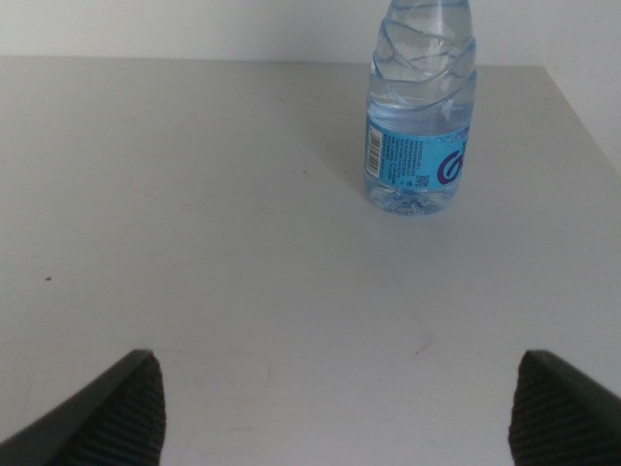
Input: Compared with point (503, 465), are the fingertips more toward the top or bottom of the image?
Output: top
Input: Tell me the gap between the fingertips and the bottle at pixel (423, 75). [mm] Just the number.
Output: 252
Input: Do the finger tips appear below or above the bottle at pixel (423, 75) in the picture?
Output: below
